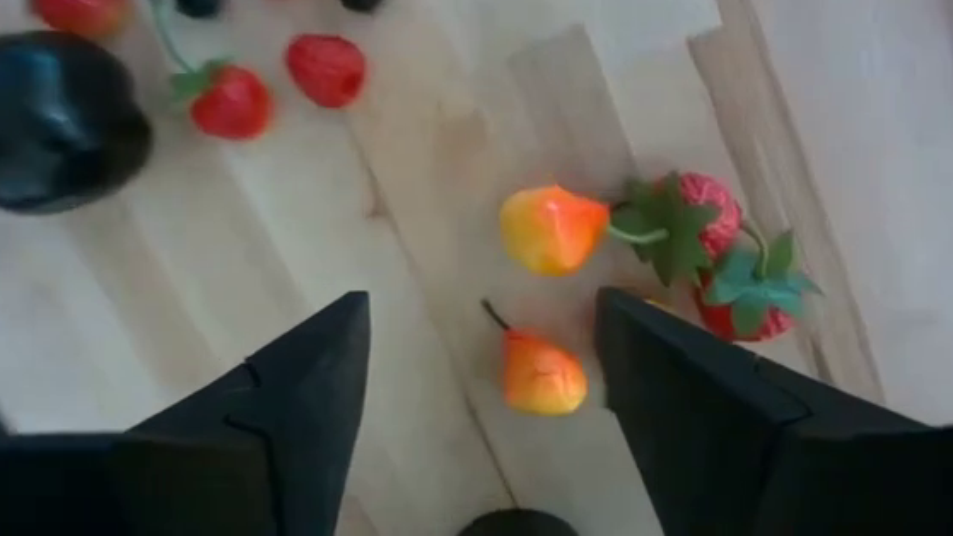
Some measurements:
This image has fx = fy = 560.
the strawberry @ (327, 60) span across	2.6 centimetres
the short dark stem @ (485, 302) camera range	21.4 centimetres
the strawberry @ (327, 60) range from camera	17.7 centimetres
